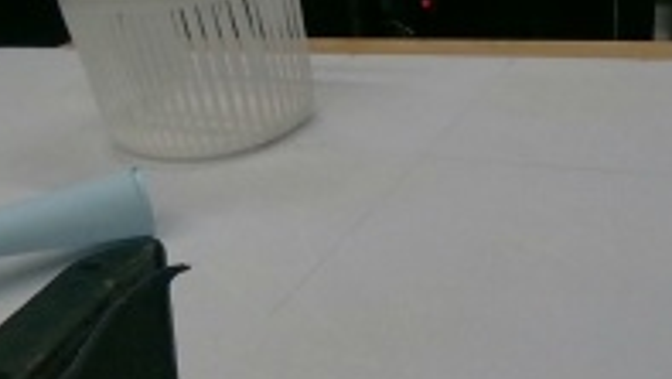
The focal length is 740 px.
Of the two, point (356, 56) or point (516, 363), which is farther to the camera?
point (356, 56)

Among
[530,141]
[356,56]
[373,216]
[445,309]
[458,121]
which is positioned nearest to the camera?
[445,309]

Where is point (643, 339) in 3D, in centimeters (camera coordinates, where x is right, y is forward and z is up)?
(9.5, 22.0, -4.6)

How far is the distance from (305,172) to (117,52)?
0.111m

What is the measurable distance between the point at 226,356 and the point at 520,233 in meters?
0.122

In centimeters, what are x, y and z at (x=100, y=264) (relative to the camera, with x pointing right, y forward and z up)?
(-2.8, 9.1, -0.9)

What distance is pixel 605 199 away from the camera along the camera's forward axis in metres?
0.301

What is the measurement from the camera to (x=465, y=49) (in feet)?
1.834

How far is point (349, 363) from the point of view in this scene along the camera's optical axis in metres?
0.235

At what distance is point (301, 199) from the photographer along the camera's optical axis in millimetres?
347

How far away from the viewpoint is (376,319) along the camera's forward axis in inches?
9.99

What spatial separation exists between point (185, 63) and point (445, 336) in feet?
0.682

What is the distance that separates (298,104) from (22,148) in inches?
7.17

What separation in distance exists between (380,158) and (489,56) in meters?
0.170

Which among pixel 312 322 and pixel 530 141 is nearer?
pixel 312 322

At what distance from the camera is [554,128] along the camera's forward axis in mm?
372

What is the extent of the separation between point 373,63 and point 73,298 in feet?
1.468

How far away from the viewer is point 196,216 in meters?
0.349

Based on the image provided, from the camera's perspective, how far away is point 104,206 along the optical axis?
0.320 meters

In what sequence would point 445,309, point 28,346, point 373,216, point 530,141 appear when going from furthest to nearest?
point 530,141 → point 373,216 → point 445,309 → point 28,346

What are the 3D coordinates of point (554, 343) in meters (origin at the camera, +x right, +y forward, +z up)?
(0.069, 0.225, -0.048)

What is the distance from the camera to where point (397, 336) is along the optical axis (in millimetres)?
243

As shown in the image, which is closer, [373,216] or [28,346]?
[28,346]
